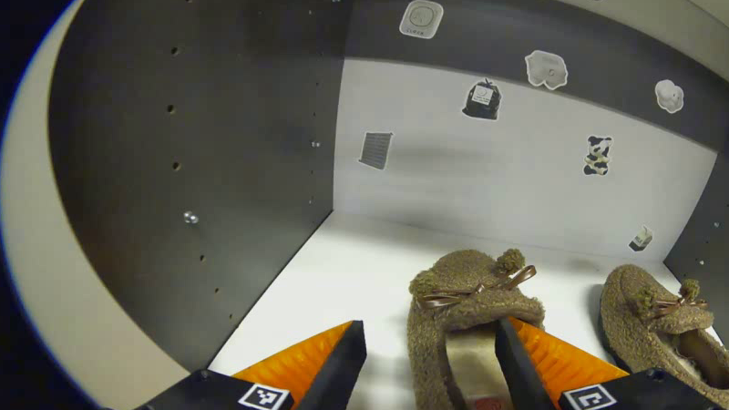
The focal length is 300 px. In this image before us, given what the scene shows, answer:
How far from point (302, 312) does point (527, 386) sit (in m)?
0.194

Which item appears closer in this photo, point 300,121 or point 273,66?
point 273,66

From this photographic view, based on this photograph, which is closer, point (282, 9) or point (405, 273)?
point (282, 9)

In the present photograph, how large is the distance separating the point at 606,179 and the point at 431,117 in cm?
24.3

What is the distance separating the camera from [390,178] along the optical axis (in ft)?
1.218

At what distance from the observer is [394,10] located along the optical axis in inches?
9.82

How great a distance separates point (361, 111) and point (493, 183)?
190mm

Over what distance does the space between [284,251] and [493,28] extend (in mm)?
332

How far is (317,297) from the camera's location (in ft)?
0.822

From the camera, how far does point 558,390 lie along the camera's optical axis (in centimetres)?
6.5

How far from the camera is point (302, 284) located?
263 mm

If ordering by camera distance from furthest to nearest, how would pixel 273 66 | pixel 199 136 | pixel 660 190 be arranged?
pixel 660 190
pixel 273 66
pixel 199 136

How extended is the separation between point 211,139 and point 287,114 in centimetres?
9.0

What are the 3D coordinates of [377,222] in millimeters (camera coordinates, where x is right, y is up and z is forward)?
(17, -26, 383)

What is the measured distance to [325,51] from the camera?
0.247 metres

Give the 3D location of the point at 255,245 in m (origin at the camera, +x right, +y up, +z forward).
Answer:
(-0.088, -0.036, 0.221)

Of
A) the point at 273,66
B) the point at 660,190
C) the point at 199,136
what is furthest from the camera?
the point at 660,190

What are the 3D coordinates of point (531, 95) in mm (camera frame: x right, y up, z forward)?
(174, 136, 254)

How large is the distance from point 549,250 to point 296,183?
1.165 ft

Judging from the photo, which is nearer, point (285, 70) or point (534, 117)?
point (285, 70)

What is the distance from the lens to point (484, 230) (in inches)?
14.86

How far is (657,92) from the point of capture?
18.4 cm

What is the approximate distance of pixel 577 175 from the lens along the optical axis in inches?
11.28
